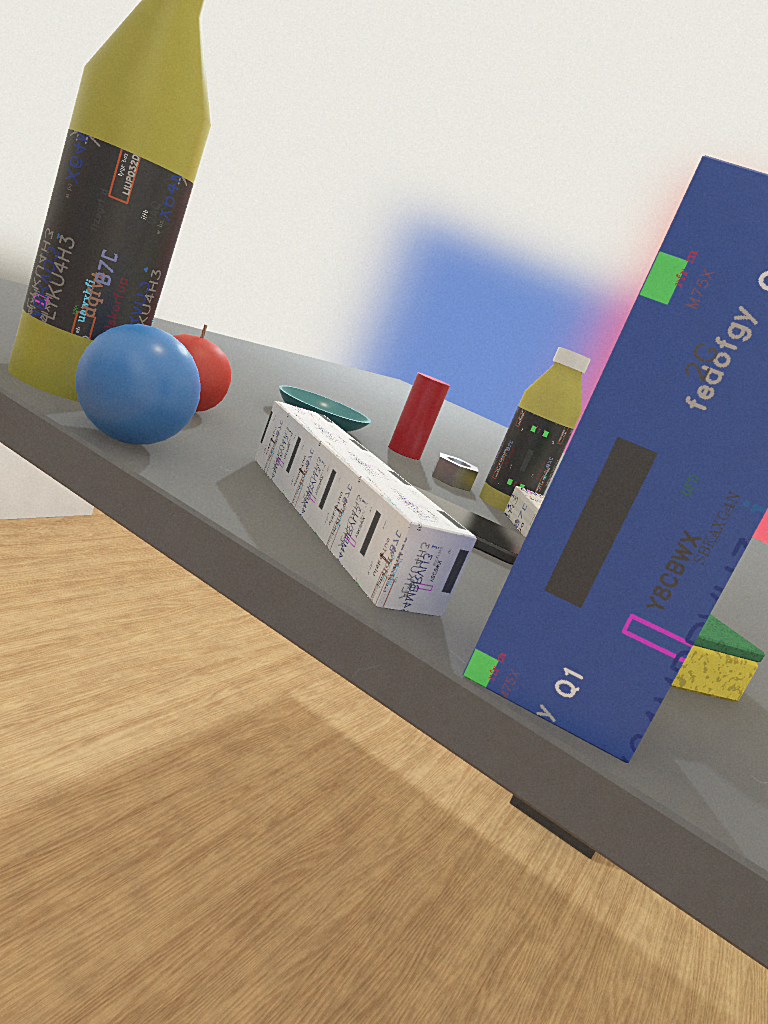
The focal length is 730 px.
Depth of the surface at (525,829) minus depth of the box at (648,484), in mm? Reply in plain English. Answer: The distance from the camera to the surface at (525,829) exceeds that to the box at (648,484) by 1637 millimetres.
Please tell me the depth of the surface at (575,458) as seen from the camera. Measure in mm. Reply in plain English. Answer: The camera sees the surface at (575,458) at a depth of 270 millimetres.
Which of the nut at (455,472) or the surface at (95,284) is the shorter distance from the camera? Reply in plain English. Answer: For the nut at (455,472) versus the surface at (95,284), closer to the camera is the surface at (95,284).
